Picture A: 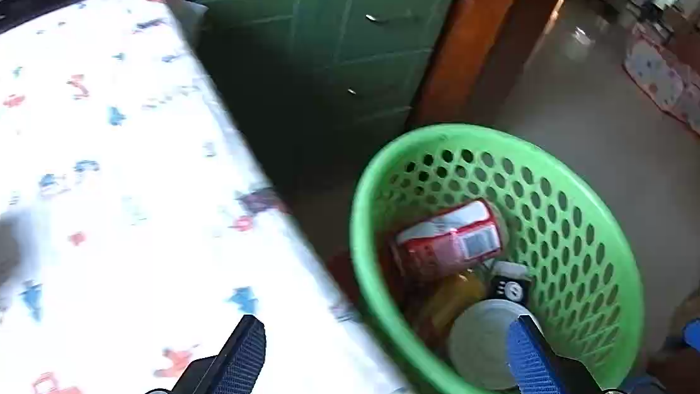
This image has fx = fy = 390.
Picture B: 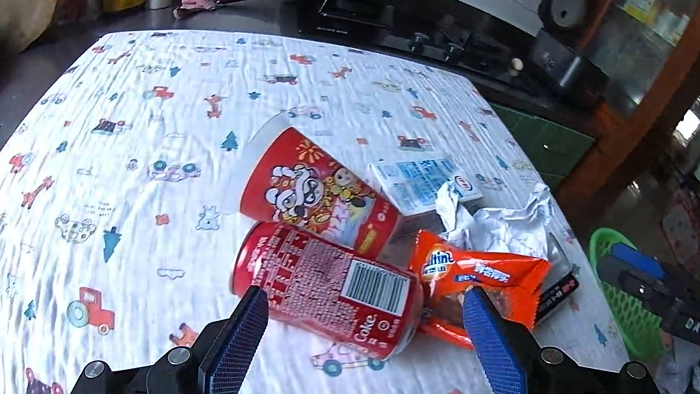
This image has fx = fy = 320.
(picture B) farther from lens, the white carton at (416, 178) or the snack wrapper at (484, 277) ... the white carton
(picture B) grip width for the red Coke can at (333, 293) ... 2.2 inches
